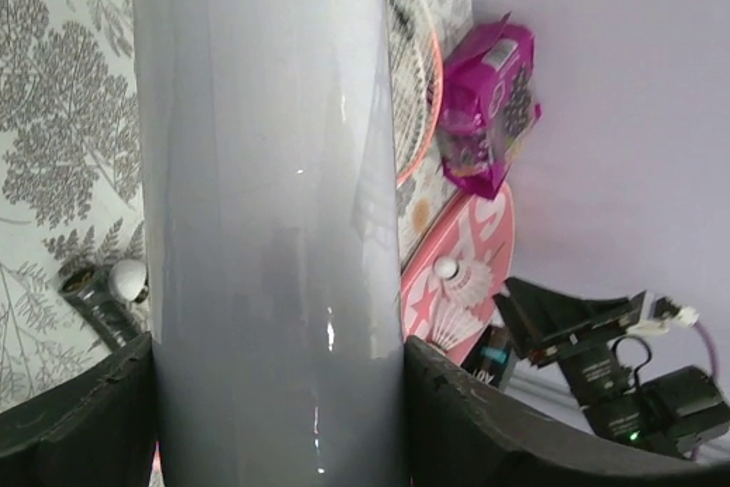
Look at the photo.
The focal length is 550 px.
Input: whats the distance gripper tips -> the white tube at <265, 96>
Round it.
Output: 7 centimeters.
